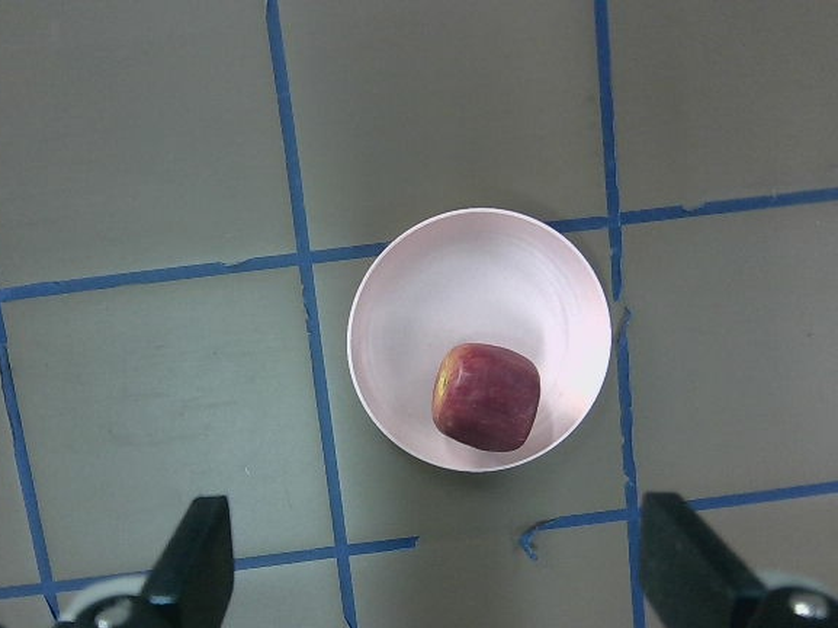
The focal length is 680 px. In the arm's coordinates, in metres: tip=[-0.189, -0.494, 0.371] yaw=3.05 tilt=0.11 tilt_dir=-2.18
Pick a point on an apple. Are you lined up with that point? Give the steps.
Apple: pixel (488, 396)
Spot straight below the gripper: (386, 344)
Error right in the picture ≈ 0.066 m
Error up in the picture ≈ -0.029 m
Picture right, in the arm's axes = (cos(yaw), sin(yaw)) = (cos(3.05), sin(3.05)) = (-0.996, 0.091)
Picture up, in the arm's axes = (-sin(yaw), cos(yaw)) = (-0.091, -0.996)
Move = error right × picture right + error up × picture up = 0.066 × (-0.996, 0.091) + (-0.029) × (-0.091, -0.996) = (-0.063, 0.035) m
Target = tip + move = (-0.189, -0.494) + (-0.063, 0.035) = (-0.252, -0.459) m
Length of the move = √((-0.063)² + 0.035²) = 0.072 m
Lined up (within 0.02 m)? 0.072 ≥ 0.02, so no
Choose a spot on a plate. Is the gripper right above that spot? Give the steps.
Plate: pixel (491, 276)
Spot straight below the gripper: (386, 344)
Error right in the picture ≈ 0.081 m
Error up in the picture ≈ 0.050 m
Picture right, in the arm's axes = (cos(yaw), sin(yaw)) = (cos(3.05), sin(3.05)) = (-0.996, 0.091)
Picture up, in the arm's axes = (-sin(yaw), cos(yaw)) = (-0.091, -0.996)
Move = error right × picture right + error up × picture up = 0.081 × (-0.996, 0.091) + 0.050 × (-0.091, -0.996) = (-0.085, -0.042) m
Target = tip + move = (-0.189, -0.494) + (-0.085, -0.042) = (-0.274, -0.536) m
Length of the move = √((-0.085)² + (-0.042)²) = 0.095 m
Lined up (within 0.02 m)? 0.095 ≥ 0.02, so no
